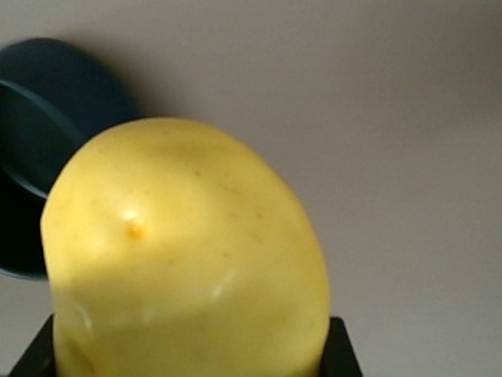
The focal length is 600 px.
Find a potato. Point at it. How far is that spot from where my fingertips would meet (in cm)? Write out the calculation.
Where the fingertips would meet: pixel (199, 345), depth: about 16.4 cm
Potato: pixel (185, 264), depth: about 12.0 cm
Ahead = object depth - fingertip depth = 12.0 - 16.4 = -4.4 cm
Right of the fingertips: about 0.0 cm
Down from the fingertips: about -3.2 cm
Total distance = sqrt(ahead^2 + right^2 + down^2) = sqrt((-4.4)^2 + 0.0^2 + (-3.2)^2) = 5.4 cm
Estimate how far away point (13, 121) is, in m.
0.502
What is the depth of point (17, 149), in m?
0.516
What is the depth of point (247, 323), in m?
0.120
